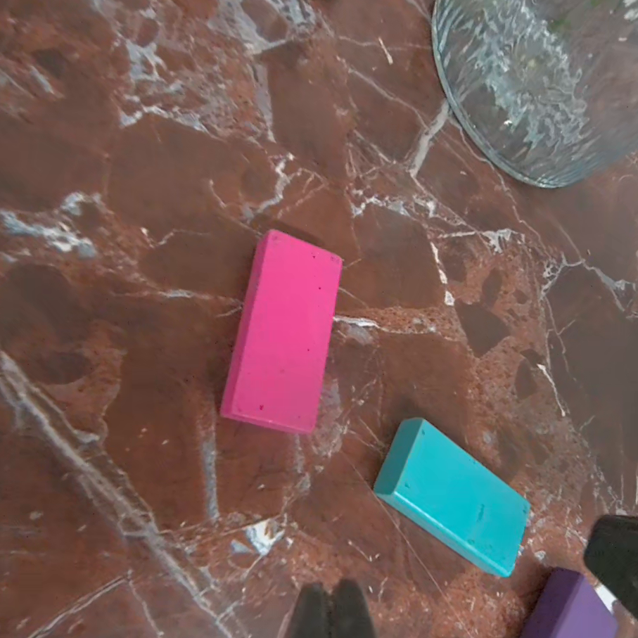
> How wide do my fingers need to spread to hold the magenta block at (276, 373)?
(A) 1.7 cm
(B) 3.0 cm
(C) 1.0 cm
(B)
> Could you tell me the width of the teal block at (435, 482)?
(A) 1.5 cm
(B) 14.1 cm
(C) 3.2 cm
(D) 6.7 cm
(C)
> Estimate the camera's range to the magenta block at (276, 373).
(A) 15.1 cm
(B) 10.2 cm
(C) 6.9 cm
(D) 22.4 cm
(A)
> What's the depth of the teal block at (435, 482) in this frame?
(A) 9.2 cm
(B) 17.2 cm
(B)
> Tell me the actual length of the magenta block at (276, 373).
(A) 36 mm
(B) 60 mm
(B)
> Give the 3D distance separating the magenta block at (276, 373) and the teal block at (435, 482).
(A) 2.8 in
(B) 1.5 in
(A)
